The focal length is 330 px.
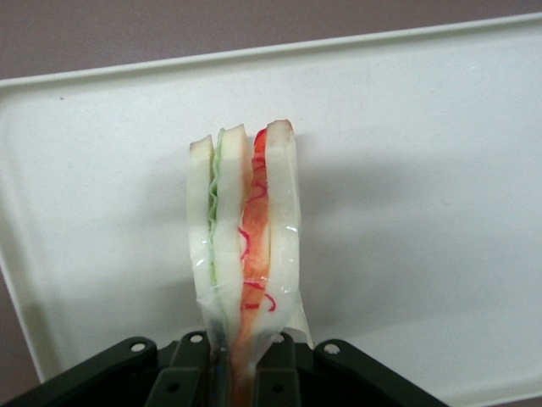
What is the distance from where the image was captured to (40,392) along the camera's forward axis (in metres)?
0.091

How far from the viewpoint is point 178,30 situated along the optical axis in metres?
0.186

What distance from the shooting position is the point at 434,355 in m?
0.243

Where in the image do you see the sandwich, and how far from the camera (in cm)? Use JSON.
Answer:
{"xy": [246, 245], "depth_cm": 11.8}

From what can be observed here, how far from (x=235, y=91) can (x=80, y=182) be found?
0.108 m

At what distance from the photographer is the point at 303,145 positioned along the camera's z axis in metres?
0.204

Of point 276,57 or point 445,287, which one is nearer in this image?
point 276,57

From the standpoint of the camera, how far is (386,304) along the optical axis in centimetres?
23.1

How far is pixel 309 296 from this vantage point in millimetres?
224

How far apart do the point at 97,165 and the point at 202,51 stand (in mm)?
92

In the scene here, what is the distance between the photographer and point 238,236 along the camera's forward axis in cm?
12.0

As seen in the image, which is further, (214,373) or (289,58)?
(289,58)

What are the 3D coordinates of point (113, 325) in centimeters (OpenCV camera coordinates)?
(-10.6, 7.8, 21.6)

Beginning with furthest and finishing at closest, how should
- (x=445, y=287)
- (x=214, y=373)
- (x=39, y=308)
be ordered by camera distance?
(x=445, y=287) → (x=39, y=308) → (x=214, y=373)

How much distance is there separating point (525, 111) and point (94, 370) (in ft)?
0.890

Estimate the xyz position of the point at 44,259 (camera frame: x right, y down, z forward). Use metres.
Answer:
(-0.143, 0.032, 0.203)

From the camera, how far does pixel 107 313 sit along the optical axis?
214 mm

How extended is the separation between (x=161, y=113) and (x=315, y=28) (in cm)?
10.3
